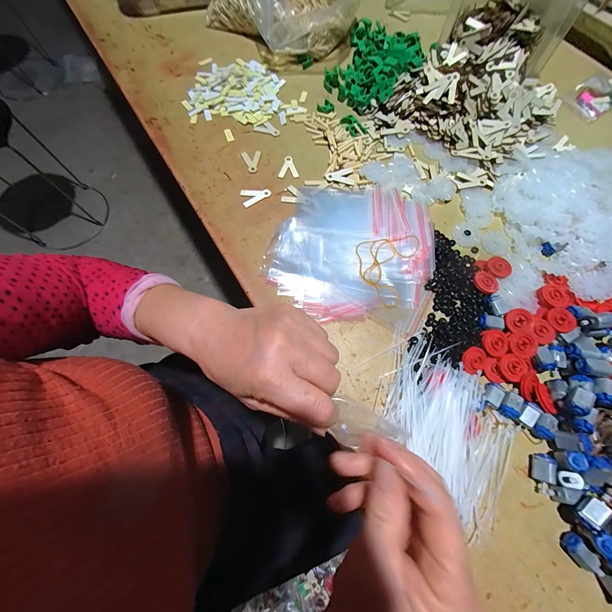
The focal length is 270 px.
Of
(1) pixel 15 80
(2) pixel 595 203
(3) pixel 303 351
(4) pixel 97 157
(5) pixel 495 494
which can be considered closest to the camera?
(3) pixel 303 351

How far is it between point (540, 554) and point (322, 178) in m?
0.520

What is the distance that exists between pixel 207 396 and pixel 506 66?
736 millimetres

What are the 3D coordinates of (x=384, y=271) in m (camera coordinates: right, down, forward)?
(0.107, -0.047, 0.365)

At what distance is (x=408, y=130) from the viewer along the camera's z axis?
43.7cm

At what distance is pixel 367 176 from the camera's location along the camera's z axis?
420mm

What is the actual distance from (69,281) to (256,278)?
193 mm

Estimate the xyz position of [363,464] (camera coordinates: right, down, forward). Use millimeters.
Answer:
(39, 106, 179)

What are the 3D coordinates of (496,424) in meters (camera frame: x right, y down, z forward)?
(0.219, 0.136, 0.308)

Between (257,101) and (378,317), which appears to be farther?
(257,101)

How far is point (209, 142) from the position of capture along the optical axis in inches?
17.25

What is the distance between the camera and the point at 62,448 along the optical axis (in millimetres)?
187

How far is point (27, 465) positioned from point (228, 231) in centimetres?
30.6

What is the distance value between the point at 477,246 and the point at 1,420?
0.511 metres

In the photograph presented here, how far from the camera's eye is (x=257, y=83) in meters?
0.477

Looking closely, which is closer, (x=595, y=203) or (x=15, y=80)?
(x=595, y=203)

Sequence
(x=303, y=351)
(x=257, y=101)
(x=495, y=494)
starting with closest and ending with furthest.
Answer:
(x=303, y=351) < (x=495, y=494) < (x=257, y=101)

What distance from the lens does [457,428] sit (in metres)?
0.295

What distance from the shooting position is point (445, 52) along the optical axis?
1.520 feet

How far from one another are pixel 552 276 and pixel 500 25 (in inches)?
17.36

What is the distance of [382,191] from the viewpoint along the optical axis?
404mm

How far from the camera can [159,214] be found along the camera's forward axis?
1196 mm

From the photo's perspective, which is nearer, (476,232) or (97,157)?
(476,232)
